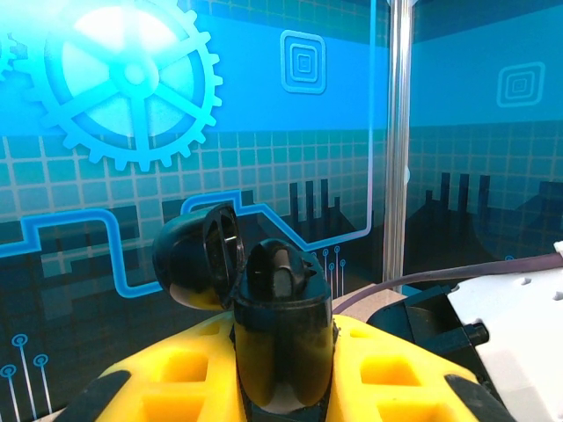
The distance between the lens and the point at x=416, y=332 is 18.4 cm.
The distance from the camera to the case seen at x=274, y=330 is 6.2 cm.
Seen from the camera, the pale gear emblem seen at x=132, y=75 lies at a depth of 51.4 cm.
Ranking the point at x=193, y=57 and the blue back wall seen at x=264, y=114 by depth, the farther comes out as the blue back wall seen at x=264, y=114.
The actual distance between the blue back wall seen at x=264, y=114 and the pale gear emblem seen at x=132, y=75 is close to 24.1 cm.
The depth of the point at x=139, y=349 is 57.4 cm.
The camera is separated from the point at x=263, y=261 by 6.7 cm.
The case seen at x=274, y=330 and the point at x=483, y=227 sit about 80.4 cm from each other.
